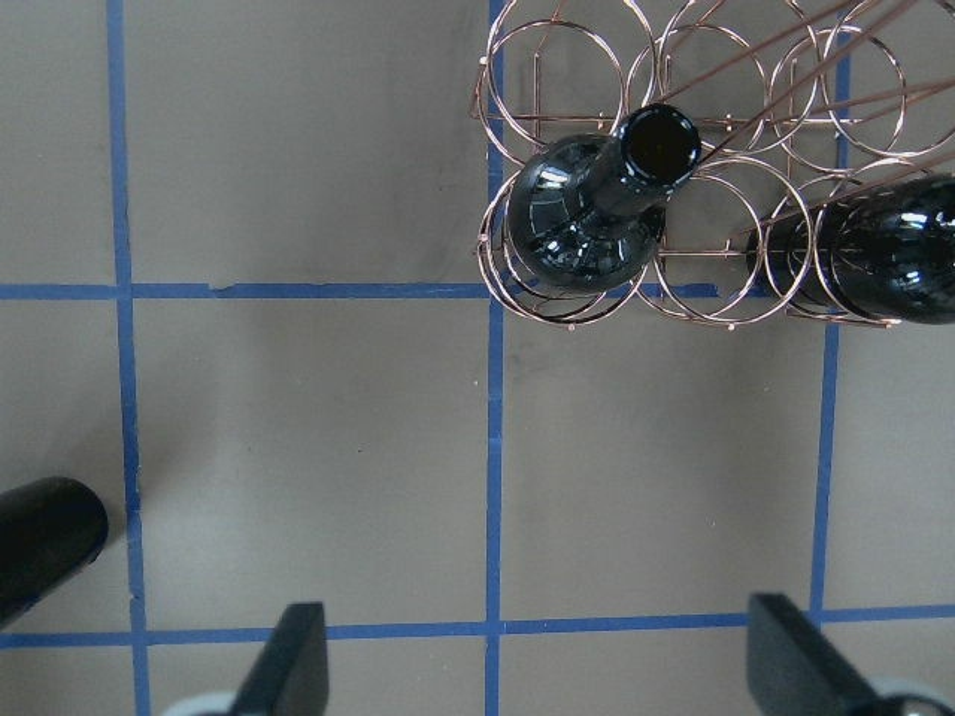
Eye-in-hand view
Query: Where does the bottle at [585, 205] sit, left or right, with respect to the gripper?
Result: Right
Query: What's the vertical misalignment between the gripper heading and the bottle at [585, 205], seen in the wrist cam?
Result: Up by 10.8 cm
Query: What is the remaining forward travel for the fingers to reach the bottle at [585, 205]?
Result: About 12.4 cm
